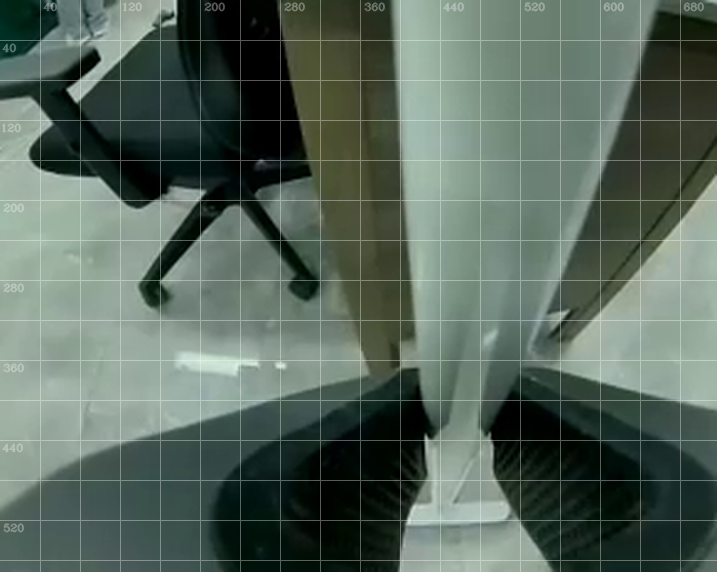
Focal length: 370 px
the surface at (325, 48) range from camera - 7.5 in
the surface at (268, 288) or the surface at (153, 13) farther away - the surface at (153, 13)
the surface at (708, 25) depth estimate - 6.0 in
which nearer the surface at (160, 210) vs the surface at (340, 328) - the surface at (340, 328)
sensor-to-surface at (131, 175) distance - 21.9 in
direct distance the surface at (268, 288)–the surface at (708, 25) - 36.8 in
